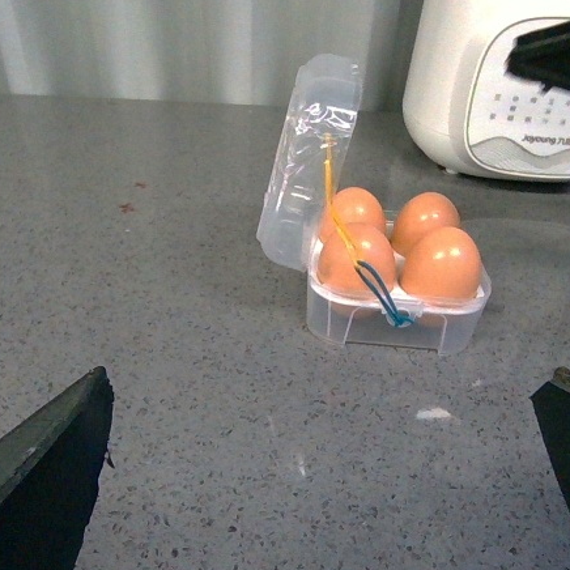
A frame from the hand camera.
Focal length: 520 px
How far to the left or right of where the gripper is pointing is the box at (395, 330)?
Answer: right 0.054 metres
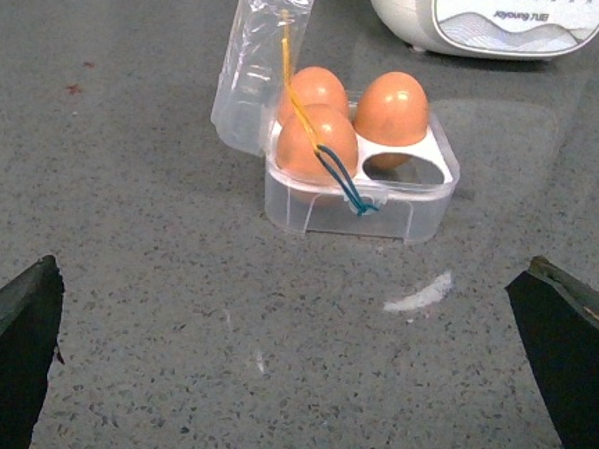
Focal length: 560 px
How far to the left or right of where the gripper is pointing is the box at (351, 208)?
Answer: right 0.046 metres
